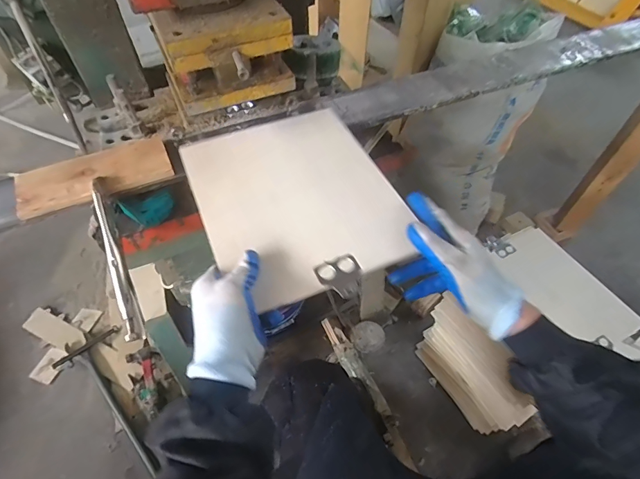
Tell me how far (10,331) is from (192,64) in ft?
4.717

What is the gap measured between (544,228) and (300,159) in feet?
4.753

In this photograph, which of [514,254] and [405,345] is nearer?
[514,254]

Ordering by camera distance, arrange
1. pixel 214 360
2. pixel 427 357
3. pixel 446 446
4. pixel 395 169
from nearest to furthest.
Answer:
pixel 214 360 < pixel 446 446 < pixel 427 357 < pixel 395 169

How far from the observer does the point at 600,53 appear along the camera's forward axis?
2.645 feet

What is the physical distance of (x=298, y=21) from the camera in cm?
82.4

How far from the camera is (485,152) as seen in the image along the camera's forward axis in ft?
4.582

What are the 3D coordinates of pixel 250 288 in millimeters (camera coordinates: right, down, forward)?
(-73, 52, 406)

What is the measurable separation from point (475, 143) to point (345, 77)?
2.417ft

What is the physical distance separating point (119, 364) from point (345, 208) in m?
1.146

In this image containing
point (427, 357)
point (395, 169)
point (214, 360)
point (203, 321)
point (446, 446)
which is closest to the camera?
point (214, 360)

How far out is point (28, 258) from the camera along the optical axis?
1514mm

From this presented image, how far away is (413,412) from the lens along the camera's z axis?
122.8 centimetres

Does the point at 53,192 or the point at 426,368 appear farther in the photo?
the point at 426,368

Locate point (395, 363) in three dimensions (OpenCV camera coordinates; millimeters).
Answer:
(250, 414, 1293)

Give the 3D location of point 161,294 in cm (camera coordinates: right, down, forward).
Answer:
(-33.0, 11.4, 80.7)

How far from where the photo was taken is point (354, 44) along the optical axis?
172.2 cm

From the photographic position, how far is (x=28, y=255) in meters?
1.515

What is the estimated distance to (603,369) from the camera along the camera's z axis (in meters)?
0.352

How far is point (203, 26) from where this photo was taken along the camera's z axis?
480 millimetres

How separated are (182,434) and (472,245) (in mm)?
331

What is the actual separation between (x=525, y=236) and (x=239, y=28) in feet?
2.773

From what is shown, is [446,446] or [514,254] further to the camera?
[446,446]
